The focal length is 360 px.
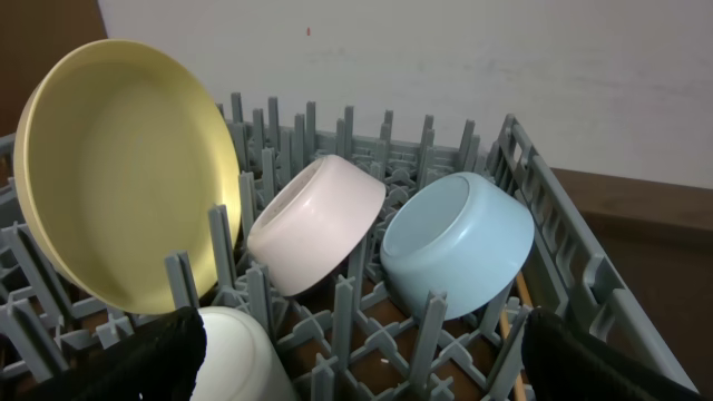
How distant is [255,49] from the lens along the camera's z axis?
57.3cm

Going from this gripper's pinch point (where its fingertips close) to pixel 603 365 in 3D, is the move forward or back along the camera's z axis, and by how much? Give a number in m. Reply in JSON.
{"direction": "back", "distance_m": 0.031}

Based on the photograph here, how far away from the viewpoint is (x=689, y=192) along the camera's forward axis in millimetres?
544

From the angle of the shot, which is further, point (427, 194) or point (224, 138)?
point (224, 138)

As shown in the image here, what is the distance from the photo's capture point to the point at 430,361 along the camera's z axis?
22.5 cm

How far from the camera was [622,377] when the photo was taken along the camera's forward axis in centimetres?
6.0

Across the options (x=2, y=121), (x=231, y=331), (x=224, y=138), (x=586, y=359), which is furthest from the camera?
(x=2, y=121)

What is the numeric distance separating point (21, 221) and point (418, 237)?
348mm

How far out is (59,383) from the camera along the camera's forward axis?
0.192 ft

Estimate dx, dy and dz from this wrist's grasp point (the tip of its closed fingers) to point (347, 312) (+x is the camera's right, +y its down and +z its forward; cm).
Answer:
(-0.6, 3.3, 12.1)

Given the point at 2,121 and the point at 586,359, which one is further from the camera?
the point at 2,121

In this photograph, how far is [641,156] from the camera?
0.553 m

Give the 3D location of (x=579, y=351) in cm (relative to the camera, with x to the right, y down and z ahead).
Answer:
(4.3, 3.0, 7.0)

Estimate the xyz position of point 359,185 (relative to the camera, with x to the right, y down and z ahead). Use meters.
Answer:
(0.000, -0.011, 0.261)

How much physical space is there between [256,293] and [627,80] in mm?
574

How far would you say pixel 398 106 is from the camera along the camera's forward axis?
57.8 centimetres

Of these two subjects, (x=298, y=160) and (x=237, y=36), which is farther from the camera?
(x=237, y=36)

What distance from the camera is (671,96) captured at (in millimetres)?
508

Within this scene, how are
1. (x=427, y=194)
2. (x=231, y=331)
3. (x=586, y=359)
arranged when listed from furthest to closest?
(x=427, y=194) > (x=231, y=331) > (x=586, y=359)

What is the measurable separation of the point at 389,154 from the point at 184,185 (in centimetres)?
31.3

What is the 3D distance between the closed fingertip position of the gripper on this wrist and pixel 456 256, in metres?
0.145

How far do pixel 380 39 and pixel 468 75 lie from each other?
5.58 inches

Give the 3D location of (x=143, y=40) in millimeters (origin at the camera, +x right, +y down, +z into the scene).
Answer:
(-360, -267, 596)

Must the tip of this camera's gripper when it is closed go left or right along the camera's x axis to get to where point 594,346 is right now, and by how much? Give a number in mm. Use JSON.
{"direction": "right", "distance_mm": 47}

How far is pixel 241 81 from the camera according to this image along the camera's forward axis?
1.974 feet

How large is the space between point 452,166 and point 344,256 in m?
0.325

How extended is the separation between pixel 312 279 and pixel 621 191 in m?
0.516
